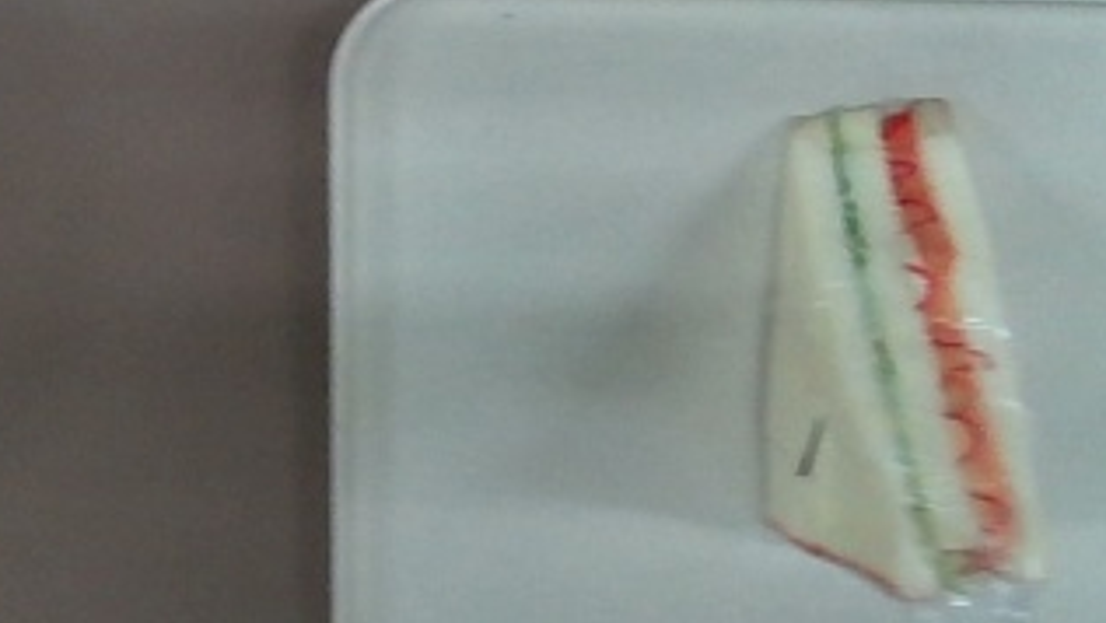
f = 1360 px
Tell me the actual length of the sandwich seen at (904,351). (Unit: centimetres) about 15 cm
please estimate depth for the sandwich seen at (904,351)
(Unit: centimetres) about 38 cm
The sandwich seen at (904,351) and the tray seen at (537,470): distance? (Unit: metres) about 0.13 m
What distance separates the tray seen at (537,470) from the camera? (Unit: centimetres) about 46 cm
